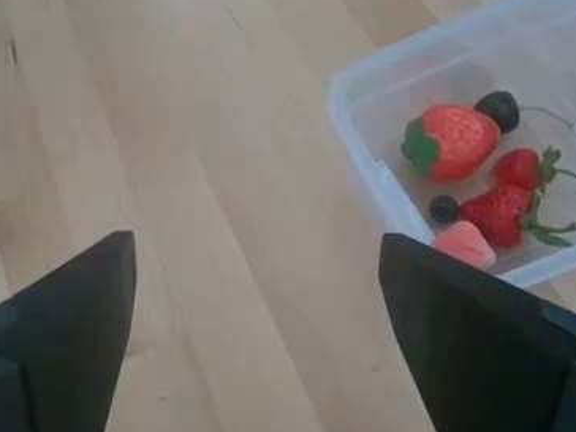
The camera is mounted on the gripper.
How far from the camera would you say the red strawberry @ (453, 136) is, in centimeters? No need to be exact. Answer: 27 cm
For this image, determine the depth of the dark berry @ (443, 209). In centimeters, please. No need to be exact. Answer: 29 cm
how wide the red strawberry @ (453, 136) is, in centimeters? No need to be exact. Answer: 4 cm
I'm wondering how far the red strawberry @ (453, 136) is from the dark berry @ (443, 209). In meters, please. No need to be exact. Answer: 0.04 m
